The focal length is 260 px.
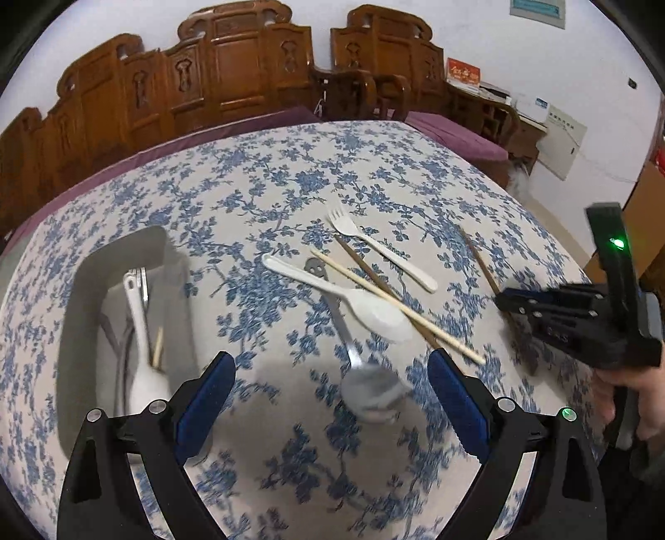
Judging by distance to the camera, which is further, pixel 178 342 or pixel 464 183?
pixel 464 183

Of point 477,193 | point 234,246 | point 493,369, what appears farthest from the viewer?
point 477,193

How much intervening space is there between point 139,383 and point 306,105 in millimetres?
1245

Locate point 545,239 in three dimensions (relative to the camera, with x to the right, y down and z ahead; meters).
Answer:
(0.352, -0.072, 0.309)

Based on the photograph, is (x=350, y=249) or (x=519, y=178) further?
(x=519, y=178)

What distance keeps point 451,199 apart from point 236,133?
0.832 metres

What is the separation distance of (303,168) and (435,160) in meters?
0.263

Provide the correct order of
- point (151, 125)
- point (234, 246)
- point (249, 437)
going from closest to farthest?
1. point (249, 437)
2. point (234, 246)
3. point (151, 125)

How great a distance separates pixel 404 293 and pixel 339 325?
70 millimetres

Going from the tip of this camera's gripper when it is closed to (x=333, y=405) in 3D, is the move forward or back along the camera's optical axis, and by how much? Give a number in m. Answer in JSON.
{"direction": "forward", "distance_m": 0.036}

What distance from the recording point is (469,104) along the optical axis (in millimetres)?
983

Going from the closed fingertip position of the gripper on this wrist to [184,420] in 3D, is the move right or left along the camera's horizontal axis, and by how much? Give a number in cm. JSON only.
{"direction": "left", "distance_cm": 4.8}

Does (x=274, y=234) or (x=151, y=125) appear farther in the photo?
(x=151, y=125)

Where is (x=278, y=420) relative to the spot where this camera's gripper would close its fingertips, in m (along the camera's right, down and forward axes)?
(-0.037, 0.061, 0.026)

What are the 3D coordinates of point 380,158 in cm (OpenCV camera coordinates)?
(8.6, -22.2, 41.4)

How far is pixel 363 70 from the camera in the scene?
555 millimetres

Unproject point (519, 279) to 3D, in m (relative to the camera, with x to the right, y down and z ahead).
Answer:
(0.227, -0.004, 0.249)

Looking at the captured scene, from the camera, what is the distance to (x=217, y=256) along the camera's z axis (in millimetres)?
249

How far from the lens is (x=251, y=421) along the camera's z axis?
155 millimetres

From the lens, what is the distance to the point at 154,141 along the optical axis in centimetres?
81.4

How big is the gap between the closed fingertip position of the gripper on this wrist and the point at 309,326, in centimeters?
7.7

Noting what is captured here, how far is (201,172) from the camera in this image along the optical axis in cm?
37.5

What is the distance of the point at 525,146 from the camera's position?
1.052 meters

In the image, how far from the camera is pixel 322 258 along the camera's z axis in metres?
0.250

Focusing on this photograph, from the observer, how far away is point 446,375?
95mm

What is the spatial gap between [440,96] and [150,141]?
61.75 inches
